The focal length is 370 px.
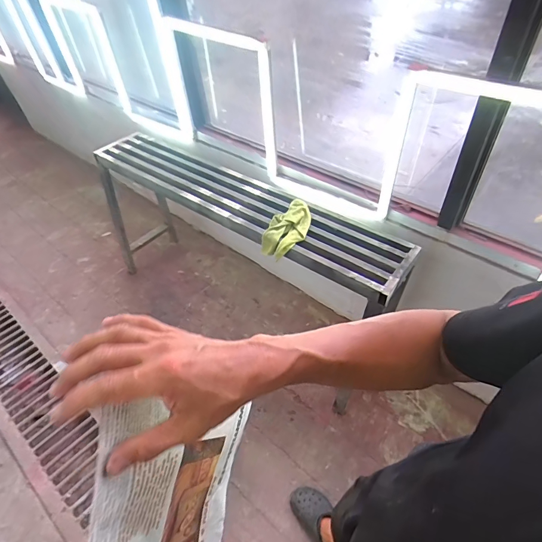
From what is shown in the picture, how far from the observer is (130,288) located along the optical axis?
202.3 cm

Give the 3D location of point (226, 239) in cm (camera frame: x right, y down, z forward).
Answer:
(-26.7, -19.2, 222.7)

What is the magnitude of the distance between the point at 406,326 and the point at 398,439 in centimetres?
125.1

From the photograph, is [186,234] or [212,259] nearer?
[212,259]

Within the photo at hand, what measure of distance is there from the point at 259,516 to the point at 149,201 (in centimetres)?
203.8

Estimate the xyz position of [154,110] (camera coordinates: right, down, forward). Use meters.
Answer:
(-0.646, -0.887, 2.049)

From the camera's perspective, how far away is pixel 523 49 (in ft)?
2.776

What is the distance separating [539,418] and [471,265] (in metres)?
1.033

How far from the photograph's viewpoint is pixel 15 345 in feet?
5.998

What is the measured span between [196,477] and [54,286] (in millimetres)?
2005

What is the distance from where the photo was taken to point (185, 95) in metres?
1.695

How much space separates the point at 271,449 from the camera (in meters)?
1.386

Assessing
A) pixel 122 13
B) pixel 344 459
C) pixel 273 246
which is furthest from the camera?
pixel 122 13

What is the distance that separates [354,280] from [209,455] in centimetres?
73.9

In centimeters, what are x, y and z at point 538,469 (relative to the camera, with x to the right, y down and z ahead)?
(15.3, 11.4, 21.2)

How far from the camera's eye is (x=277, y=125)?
2.751 m

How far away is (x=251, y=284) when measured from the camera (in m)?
2.018

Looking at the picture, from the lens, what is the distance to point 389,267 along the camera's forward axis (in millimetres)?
1106

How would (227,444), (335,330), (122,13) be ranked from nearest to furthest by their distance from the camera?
(335,330)
(227,444)
(122,13)

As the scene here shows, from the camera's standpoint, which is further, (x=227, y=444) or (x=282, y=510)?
(x=282, y=510)

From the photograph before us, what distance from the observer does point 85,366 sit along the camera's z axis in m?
0.304

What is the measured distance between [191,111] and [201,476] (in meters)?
1.696
